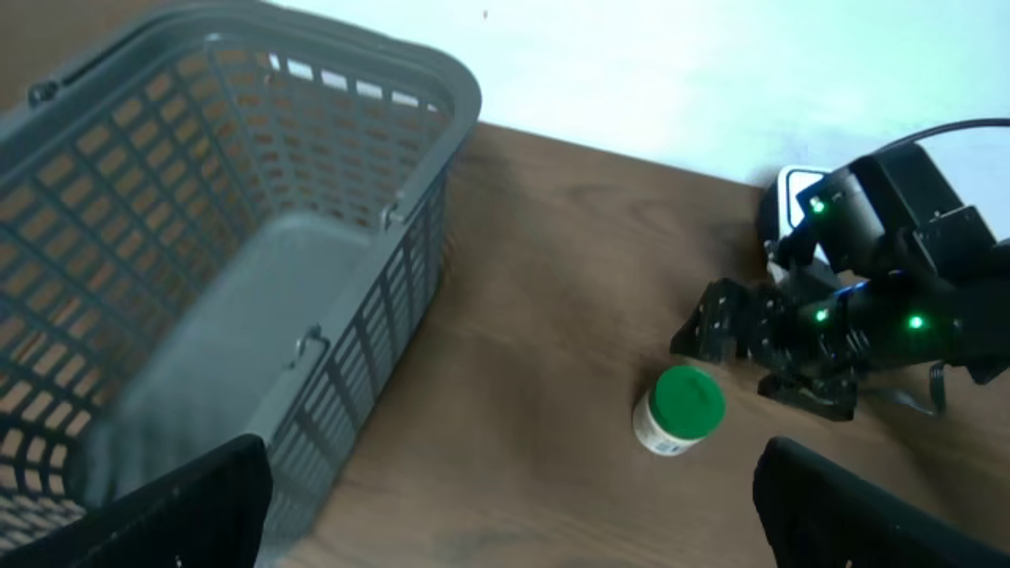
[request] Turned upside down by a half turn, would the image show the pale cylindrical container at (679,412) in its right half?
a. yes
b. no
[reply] b
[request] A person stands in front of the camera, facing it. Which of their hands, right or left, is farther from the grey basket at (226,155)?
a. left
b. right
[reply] a
